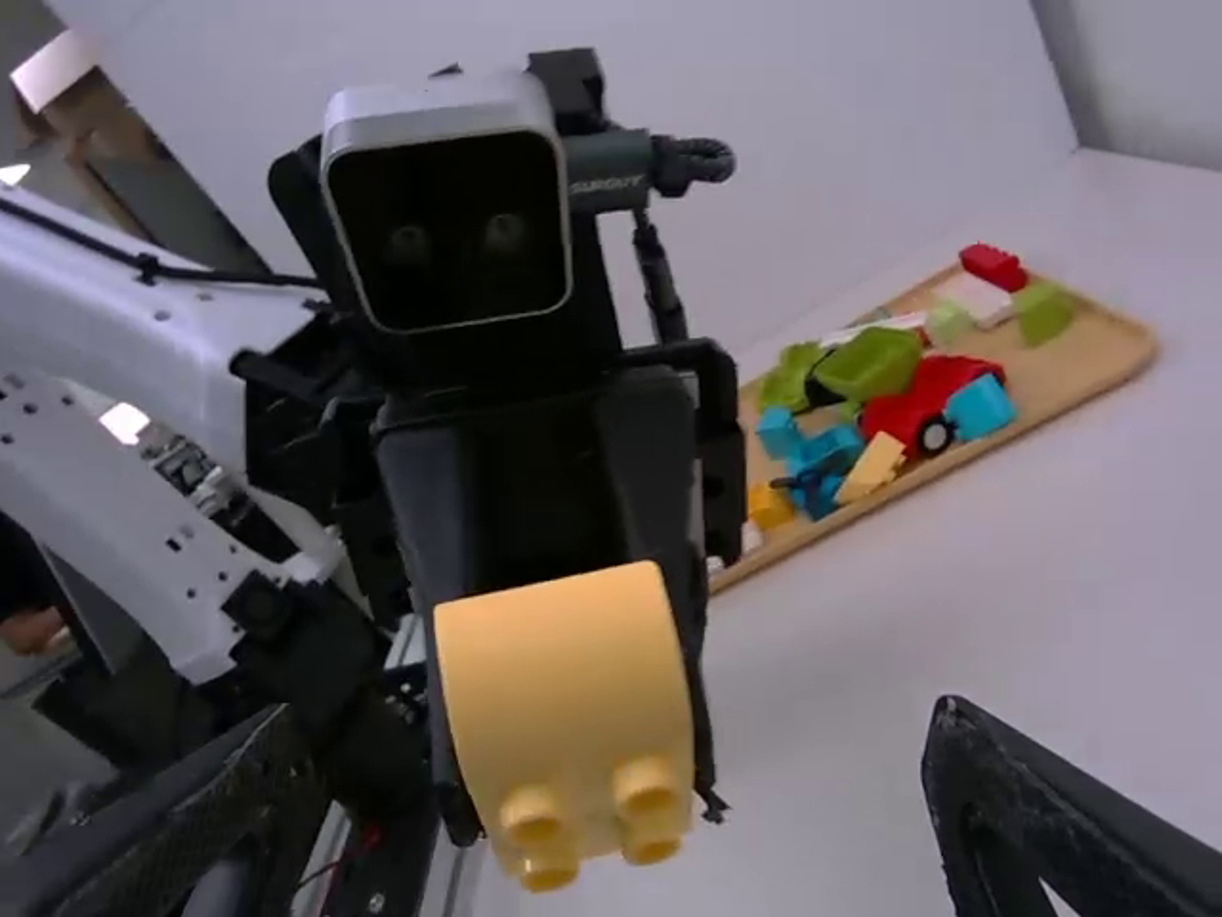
Operator: What's the camera depth reading for the block at (568, 707)? Answer in cm. Return JSON.
Robot: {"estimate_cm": 10.1}
Operator: How wide is the block at (568, 707), for grasping purposes? Answer in cm. Return JSON.
Robot: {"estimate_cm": 3.3}
